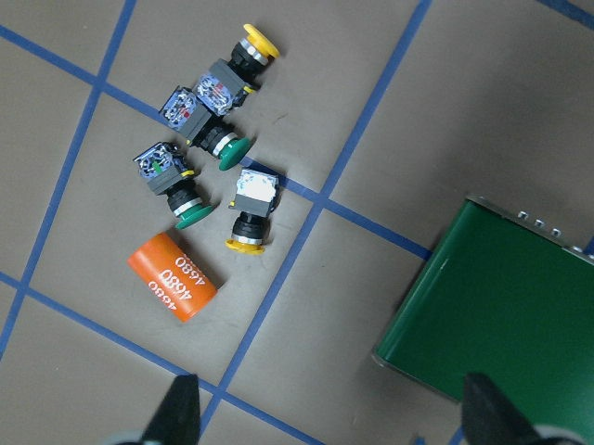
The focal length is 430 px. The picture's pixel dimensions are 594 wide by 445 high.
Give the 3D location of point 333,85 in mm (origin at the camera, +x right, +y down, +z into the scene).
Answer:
(30, -124, 390)

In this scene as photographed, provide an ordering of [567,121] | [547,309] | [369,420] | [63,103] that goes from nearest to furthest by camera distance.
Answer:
[547,309] < [567,121] < [63,103] < [369,420]

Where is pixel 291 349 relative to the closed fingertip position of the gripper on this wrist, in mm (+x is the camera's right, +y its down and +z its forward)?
(-21, 74, 284)

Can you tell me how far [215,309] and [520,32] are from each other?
15.04 inches

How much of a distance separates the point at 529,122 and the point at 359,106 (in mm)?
150

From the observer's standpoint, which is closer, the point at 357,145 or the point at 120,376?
the point at 357,145

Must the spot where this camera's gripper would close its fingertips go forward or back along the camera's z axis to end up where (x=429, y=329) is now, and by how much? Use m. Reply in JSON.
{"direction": "forward", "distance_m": 0.191}

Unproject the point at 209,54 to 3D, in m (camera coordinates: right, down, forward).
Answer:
(-0.084, -0.155, 0.395)

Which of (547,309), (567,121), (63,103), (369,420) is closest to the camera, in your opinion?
(547,309)

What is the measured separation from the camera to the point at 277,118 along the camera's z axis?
40.1 cm

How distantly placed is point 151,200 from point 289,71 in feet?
0.604

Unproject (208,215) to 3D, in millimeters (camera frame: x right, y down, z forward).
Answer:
(-92, -6, 426)

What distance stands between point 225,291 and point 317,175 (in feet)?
0.498

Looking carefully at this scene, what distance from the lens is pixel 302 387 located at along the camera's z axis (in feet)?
1.484

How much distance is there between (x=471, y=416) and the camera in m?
0.138

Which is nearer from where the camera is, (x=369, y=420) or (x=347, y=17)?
(x=347, y=17)

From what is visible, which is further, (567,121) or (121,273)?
(121,273)

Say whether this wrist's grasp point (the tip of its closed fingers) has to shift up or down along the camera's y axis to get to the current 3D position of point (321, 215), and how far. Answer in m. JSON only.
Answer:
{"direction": "up", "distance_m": 0.065}

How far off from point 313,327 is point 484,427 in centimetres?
31.6

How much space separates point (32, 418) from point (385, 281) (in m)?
0.438

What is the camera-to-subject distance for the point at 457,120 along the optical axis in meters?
0.385

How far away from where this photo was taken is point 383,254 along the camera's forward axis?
1.361 feet

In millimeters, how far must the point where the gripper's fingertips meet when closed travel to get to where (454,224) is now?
217

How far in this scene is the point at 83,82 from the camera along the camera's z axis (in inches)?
16.22

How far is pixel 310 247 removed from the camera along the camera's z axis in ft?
1.384

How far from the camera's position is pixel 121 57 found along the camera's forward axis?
0.404 meters

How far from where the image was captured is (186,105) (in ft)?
1.239
